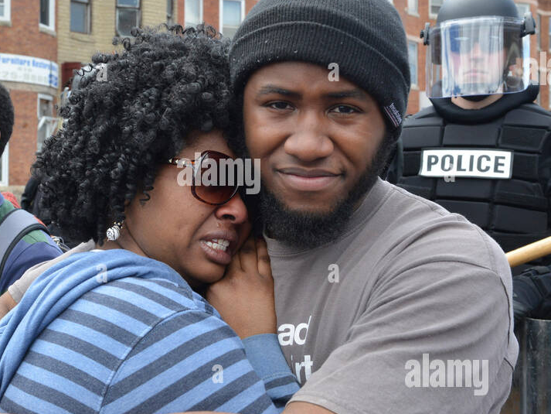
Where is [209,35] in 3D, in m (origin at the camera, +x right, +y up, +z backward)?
(-0.17, 0.43, -1.85)

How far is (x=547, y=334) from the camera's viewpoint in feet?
8.67

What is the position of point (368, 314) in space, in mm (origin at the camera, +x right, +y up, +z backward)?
(166, -194, -1349)

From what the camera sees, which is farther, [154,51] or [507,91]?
[507,91]

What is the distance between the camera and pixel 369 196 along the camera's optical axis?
5.38 ft

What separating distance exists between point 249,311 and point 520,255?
1.55m

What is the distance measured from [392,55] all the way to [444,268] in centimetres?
50

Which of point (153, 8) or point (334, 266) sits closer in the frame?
point (334, 266)

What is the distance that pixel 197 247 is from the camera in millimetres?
1574

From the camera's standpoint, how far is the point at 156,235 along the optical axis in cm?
158

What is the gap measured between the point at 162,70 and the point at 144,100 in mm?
94

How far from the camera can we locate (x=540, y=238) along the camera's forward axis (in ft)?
12.4

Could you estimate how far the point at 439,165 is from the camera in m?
4.07

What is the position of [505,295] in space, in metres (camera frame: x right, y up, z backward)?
(0.42, -0.16, -1.39)

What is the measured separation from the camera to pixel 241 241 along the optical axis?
1.69 m

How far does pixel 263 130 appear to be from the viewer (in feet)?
5.13

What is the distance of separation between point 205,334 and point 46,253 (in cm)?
148

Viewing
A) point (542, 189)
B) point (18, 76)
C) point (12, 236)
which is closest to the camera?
point (12, 236)

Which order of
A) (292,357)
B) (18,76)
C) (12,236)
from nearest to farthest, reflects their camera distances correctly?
(292,357) → (12,236) → (18,76)

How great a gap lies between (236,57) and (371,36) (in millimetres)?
297

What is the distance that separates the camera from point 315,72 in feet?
5.03

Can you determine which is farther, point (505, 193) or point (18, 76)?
point (18, 76)

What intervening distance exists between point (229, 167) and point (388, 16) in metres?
0.47
